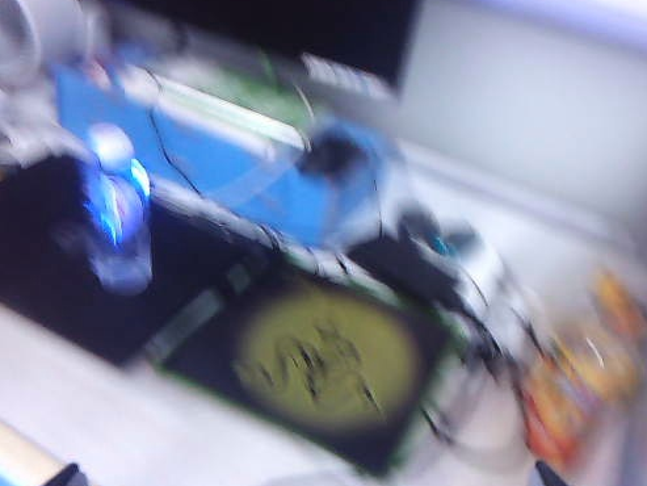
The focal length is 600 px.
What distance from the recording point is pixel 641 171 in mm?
790

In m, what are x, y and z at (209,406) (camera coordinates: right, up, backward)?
(-0.128, -0.184, -0.690)

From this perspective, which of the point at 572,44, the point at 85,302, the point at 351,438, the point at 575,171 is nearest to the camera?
the point at 351,438

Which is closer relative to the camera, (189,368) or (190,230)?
(189,368)

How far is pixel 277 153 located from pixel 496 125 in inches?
12.72

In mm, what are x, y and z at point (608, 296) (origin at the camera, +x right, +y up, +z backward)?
(315, -59, -645)

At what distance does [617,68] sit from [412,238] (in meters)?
0.349

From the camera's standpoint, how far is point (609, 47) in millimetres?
734

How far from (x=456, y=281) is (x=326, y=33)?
372mm

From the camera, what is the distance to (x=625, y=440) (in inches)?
23.04

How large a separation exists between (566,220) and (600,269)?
9.1 centimetres

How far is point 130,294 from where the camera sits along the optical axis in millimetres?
690

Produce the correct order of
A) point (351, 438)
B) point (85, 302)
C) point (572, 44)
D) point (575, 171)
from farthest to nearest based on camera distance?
point (575, 171) > point (572, 44) > point (85, 302) > point (351, 438)

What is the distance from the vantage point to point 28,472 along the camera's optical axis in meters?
0.605

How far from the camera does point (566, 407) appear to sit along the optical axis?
2.097 feet

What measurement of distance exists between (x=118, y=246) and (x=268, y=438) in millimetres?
265

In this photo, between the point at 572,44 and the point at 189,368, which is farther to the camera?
the point at 572,44

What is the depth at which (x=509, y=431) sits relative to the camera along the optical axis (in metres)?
0.721

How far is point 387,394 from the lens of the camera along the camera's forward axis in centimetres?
65.4

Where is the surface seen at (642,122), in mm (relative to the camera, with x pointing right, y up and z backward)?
(419, 158, -760)

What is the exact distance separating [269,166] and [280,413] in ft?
1.101

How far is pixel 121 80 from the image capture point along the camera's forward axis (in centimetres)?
90.2

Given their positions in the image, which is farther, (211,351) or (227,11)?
(227,11)
